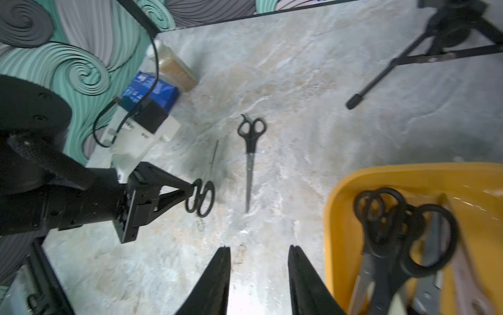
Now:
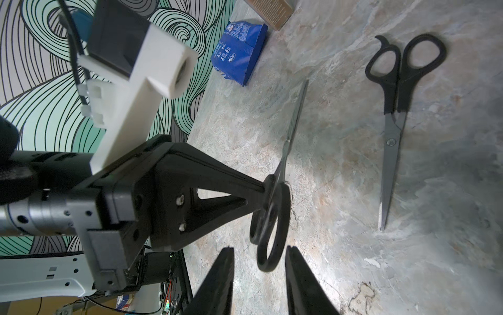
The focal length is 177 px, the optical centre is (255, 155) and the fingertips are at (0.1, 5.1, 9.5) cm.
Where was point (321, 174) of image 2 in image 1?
[218, 190]
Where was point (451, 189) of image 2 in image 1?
[269, 186]
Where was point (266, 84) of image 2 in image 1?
[177, 129]
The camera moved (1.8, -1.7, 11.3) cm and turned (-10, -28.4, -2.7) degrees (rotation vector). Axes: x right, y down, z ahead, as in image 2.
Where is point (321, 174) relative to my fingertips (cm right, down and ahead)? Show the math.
Match in image 1: (218, 190)
Lens distortion: small, but non-square pixels can throw off triangulation
Depth ≈ 18.9 cm
Right of the camera = (x − centre x) × depth / focal length = (321 − 255) × 18.9 / 177 = 7.0 cm
Down from the camera = (y − centre y) × depth / focal length = (174 − 155) × 18.9 / 177 = 2.0 cm
Offset = (right, down, depth) − fingertips = (7.0, 2.0, 18.9) − (0.1, 5.1, 9.5) = (6.9, -3.1, 9.4) cm
Would closing now pinch that exact spot? no
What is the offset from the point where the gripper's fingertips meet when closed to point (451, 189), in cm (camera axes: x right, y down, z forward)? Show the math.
Match in image 1: (269, 186)
Lens distortion: small
Corrected for the turn = (269, 186) rotated by (10, 28.4, 2.7) degrees = (367, 160)
Disparity in x = 367 − 451 = -84 px
Pixels from centre = 367 − 255 = 112 px
Depth = (focal length × move right − pixels from centre × move ahead) / disparity = (177 × 1.8 − 112 × 11.3) / (-84) = (318.6 − 1265.6) / (-84) = -947 / (-84) = 11.3 cm
Right of the camera ≈ 12.5 cm
Down from the camera ≈ 2.0 cm
Offset = (right, down, depth) − fingertips = (12.5, 2.0, 11.3) − (0.1, 5.1, 9.5) = (12.4, -3.1, 1.8) cm
Would closing now pinch that exact spot? no
